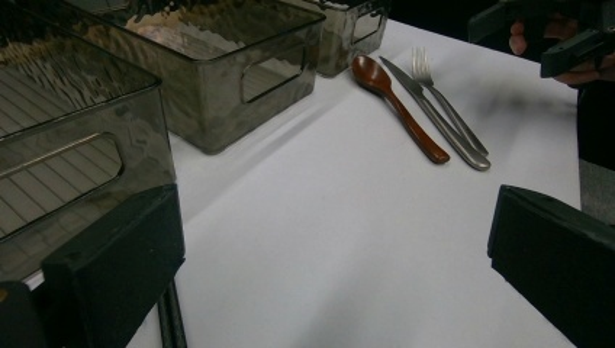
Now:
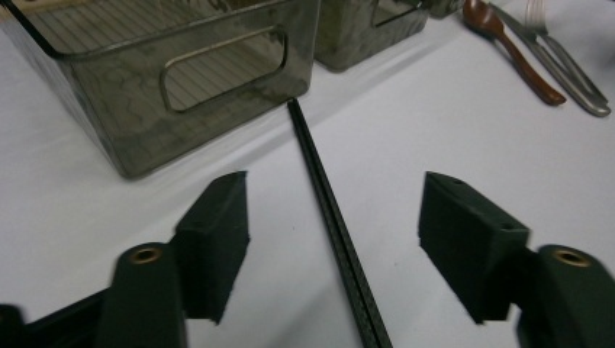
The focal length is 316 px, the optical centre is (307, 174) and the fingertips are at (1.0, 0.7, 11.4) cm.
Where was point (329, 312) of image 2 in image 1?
out of view
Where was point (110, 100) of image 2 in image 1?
out of view
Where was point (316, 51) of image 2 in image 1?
[186, 133]
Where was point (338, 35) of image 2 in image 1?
[202, 118]
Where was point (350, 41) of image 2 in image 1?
[218, 122]
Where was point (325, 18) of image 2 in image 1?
[184, 97]
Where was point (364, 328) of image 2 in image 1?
out of view
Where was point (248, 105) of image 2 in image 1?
[94, 213]
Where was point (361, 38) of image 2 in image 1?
[234, 116]
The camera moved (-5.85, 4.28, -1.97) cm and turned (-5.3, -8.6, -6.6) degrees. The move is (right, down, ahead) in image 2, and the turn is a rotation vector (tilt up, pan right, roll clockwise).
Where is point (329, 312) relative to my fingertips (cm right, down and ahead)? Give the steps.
In image 1: out of view, so can't triangulate
Depth ≈ 15.0 cm
Right of the camera = (x - centre x) * depth / focal length = (329 - 307) * 15.0 / 316 = 1.0 cm
Down from the camera = (y - centre y) * depth / focal length = (312 - 174) * 15.0 / 316 = 6.6 cm
From the fingertips = (right, down, depth) - fingertips = (1.0, 6.6, 15.0) - (1.0, 0.7, 11.4) = (0.0, 5.9, 3.6) cm
Between the fingers? no
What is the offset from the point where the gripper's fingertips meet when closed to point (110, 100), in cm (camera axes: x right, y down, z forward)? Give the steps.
In image 1: out of view, so can't triangulate
Depth ≈ 14.4 cm
Right of the camera = (x - centre x) * depth / focal length = (110 - 307) * 14.4 / 316 = -9.0 cm
Down from the camera = (y - centre y) * depth / focal length = (100 - 174) * 14.4 / 316 = -3.4 cm
From the fingertips = (right, down, depth) - fingertips = (-9.0, -3.4, 14.4) - (1.0, 0.7, 11.4) = (-10.0, -4.1, 3.0) cm
Between the fingers? no
